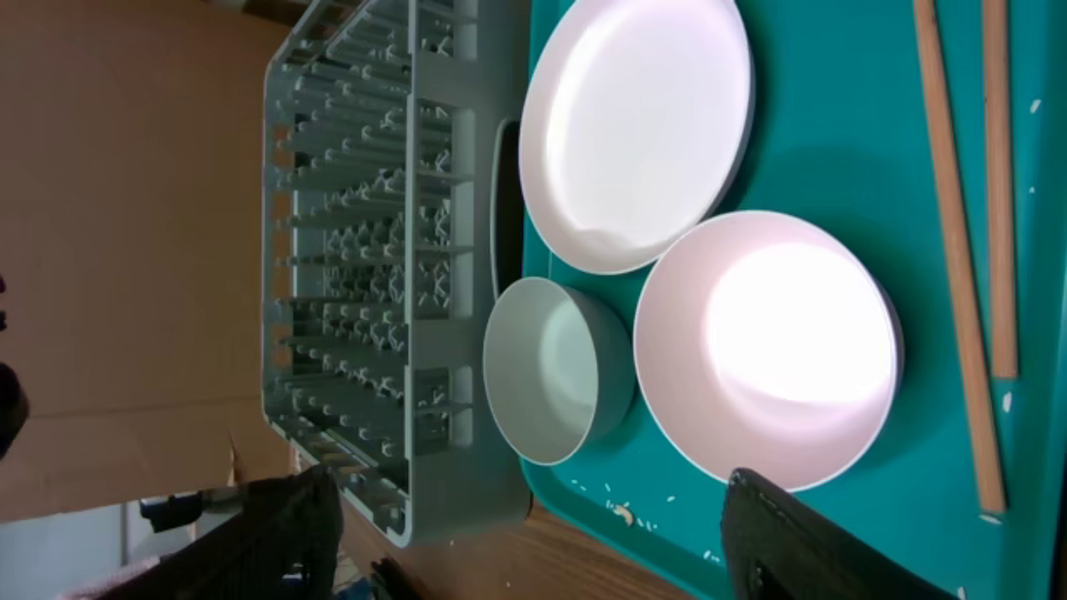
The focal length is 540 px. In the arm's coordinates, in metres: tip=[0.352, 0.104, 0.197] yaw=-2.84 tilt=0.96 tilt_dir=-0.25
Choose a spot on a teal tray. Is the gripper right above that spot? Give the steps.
Teal tray: pixel (836, 169)
Spot straight below the gripper: (908, 389)
Gap right in the picture: about -0.028 m
Gap up in the picture: about 0.097 m
Picture right, in the arm's axes = (cos(yaw), sin(yaw)) = (cos(-2.84), sin(-2.84)) = (-0.955, -0.297)
Picture up, in the arm's axes = (-sin(yaw), cos(yaw)) = (0.297, -0.955)
Move = gap right * picture right + gap up * picture up = -0.028 * (-0.955, -0.297) + 0.097 * (0.297, -0.955) = (0.056, -0.084) m
Goal = tip + move = (0.352, 0.104) + (0.056, -0.084) = (0.408, 0.020) m
Length of the move = sqrt(0.056^2 + (-0.084)^2) = 0.101 m
Lined up (within 0.02 m)? 0.101 >= 0.02, so no
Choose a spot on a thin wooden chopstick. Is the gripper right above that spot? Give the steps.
Thin wooden chopstick: pixel (936, 89)
Spot straight below the gripper: (908, 389)
Gap right in the picture: about 0.012 m
Gap up in the picture: about 0.120 m
Picture right, in the arm's axes = (cos(yaw), sin(yaw)) = (cos(-2.84), sin(-2.84)) = (-0.955, -0.297)
Picture up, in the arm's axes = (-sin(yaw), cos(yaw)) = (0.297, -0.955)
Move = gap right * picture right + gap up * picture up = 0.012 * (-0.955, -0.297) + 0.120 * (0.297, -0.955) = (0.024, -0.118) m
Goal = tip + move = (0.352, 0.104) + (0.024, -0.118) = (0.376, -0.014) m
Length of the move = sqrt(0.024^2 + (-0.118)^2) = 0.120 m
Lined up (within 0.02 m)? 0.120 >= 0.02, so no
